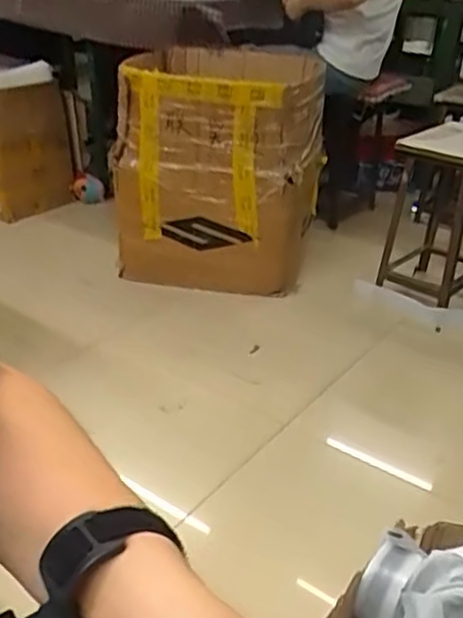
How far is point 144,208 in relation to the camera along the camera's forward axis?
1786 millimetres

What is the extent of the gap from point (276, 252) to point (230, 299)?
17.4 cm

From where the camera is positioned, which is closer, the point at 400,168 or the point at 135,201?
the point at 135,201

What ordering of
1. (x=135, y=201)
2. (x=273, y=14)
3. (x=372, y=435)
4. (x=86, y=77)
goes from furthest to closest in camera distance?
1. (x=86, y=77)
2. (x=273, y=14)
3. (x=135, y=201)
4. (x=372, y=435)

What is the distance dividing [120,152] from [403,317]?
863mm

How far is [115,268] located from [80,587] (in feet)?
5.678

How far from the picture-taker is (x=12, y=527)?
0.284 metres

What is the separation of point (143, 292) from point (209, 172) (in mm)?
396

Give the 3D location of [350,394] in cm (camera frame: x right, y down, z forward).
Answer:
(29.4, 21.2, 162.5)

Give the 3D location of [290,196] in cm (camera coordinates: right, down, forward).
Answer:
(14.8, -28.3, 171.5)

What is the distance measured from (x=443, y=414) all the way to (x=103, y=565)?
1.456 m

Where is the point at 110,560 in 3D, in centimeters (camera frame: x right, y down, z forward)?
(-4.5, 9.4, 23.9)

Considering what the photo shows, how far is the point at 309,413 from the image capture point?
1630 millimetres

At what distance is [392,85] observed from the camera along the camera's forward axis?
198.4 centimetres

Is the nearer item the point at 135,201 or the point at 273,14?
the point at 135,201

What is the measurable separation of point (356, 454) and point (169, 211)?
31.05 inches

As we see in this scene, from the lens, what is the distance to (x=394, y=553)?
74.0cm

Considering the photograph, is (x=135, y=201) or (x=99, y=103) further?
(x=99, y=103)

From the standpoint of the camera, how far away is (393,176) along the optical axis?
7.937 ft

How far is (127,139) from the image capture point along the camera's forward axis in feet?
5.690

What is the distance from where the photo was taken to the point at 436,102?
2137 mm

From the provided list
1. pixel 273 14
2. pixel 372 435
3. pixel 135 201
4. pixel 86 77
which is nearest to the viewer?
pixel 372 435

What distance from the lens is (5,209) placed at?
222.1cm
